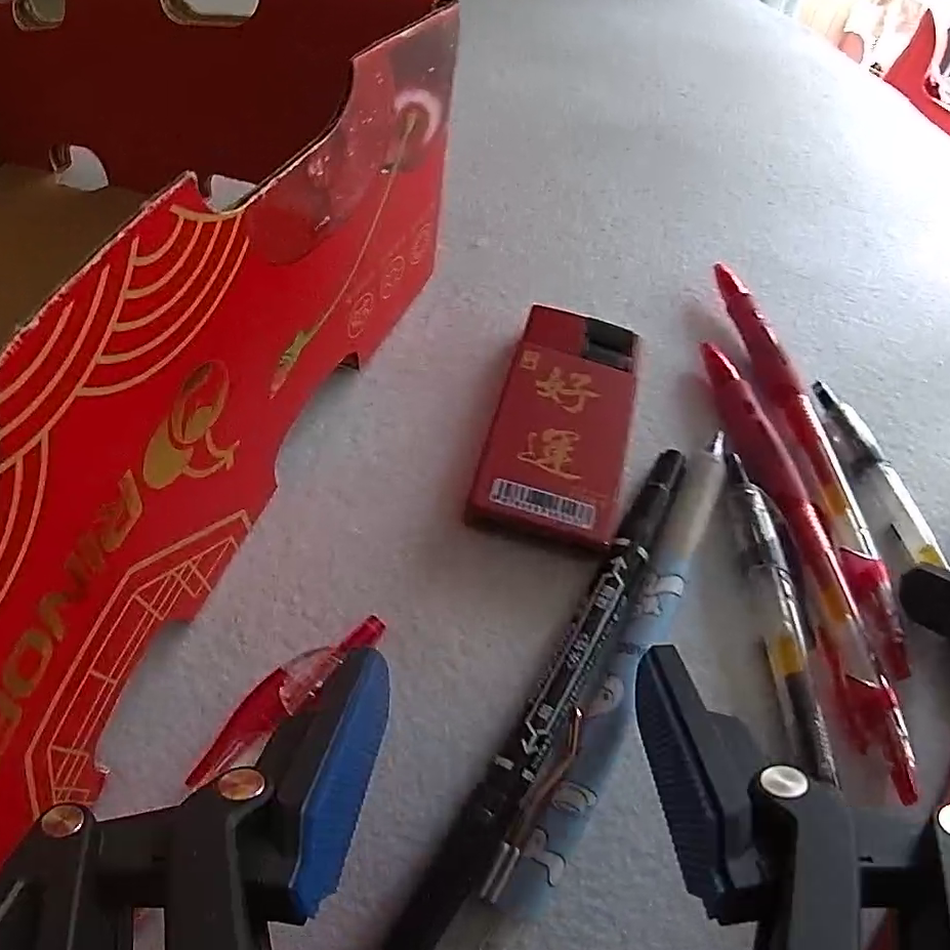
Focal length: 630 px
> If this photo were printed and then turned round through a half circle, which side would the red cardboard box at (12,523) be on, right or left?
right
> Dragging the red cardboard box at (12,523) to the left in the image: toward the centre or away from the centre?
away from the centre
